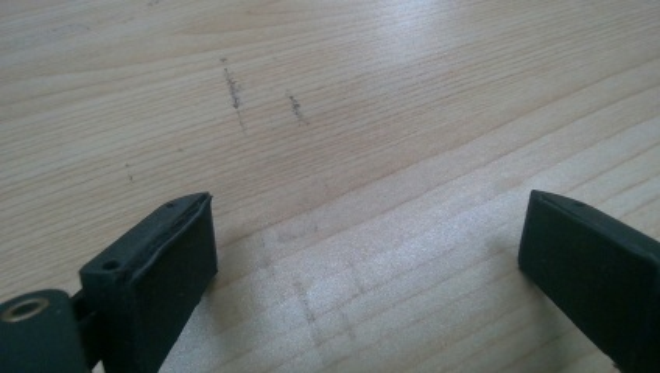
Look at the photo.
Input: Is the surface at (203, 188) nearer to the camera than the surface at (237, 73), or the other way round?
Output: The surface at (203, 188).
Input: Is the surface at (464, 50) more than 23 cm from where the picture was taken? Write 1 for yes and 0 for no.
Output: 0
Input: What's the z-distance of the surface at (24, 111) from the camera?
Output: 13.3 cm.
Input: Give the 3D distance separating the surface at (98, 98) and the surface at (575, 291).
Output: 16.8 cm.
